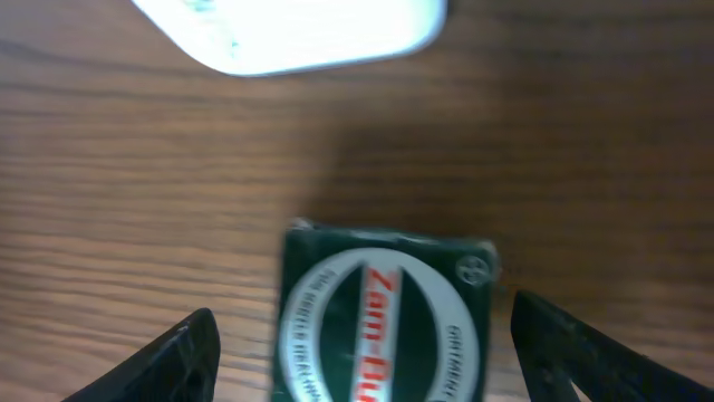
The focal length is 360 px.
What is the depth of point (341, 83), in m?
0.139
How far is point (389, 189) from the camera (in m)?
0.131
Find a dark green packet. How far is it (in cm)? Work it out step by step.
Location: (385, 292)
Endpoints: (279, 310), (488, 328)
Apparent span = sqrt((488 - 279)^2 + (328 - 310)^2) = 210 px
Real span ≈ 5.1 cm
Depth = focal length * real span / apparent span = 360 * 5.1 / 210 = 8.7 cm
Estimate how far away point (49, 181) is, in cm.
16.4
